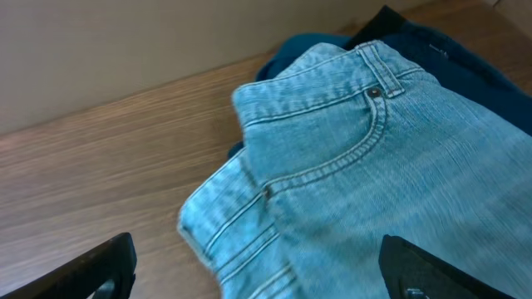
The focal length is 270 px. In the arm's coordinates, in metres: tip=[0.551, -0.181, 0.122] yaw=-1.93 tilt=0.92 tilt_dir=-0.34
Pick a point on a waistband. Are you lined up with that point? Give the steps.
Waistband: pixel (274, 99)
Spot straight below the gripper: (266, 268)
Error right in the image ≈ 0.006 m
Error up in the image ≈ 0.117 m
Image right, in the arm's axes = (cos(yaw), sin(yaw)) = (cos(-1.93), sin(-1.93)) = (-0.352, -0.936)
Image up, in the arm's axes = (-sin(yaw), cos(yaw)) = (0.936, -0.352)
Move = error right × image right + error up × image up = 0.006 × (-0.352, -0.936) + 0.117 × (0.936, -0.352) = (0.107, -0.047) m
New position = tip + move = (0.551, -0.181) + (0.107, -0.047) = (0.658, -0.228) m
Distance to move = √(0.107² + (-0.047)²) = 0.117 m
Lined up (within 0.02 m)? 0.117 ≥ 0.02, so no
